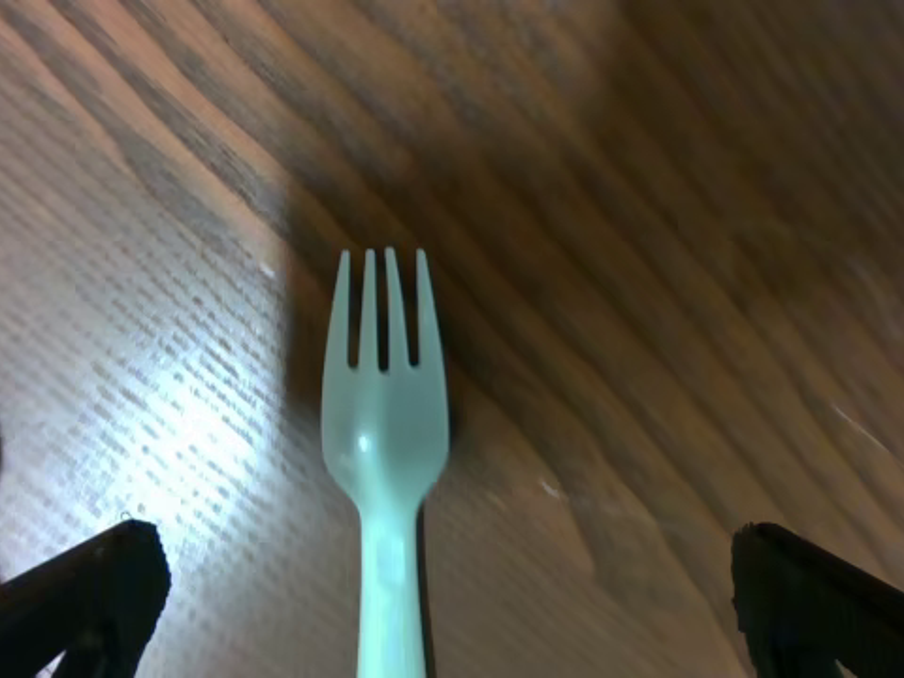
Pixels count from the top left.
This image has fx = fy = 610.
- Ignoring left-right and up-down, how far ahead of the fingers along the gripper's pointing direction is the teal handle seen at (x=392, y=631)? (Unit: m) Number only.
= 0.029
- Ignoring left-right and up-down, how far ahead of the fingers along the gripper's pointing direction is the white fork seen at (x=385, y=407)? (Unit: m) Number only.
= 0.033
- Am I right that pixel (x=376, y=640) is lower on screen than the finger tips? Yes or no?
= yes
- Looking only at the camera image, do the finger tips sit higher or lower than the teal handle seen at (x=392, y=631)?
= higher
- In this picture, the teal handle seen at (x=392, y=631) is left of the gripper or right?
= left
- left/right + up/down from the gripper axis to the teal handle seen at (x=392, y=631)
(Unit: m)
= 0.011 left, then 0.054 down
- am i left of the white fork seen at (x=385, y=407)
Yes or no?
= no
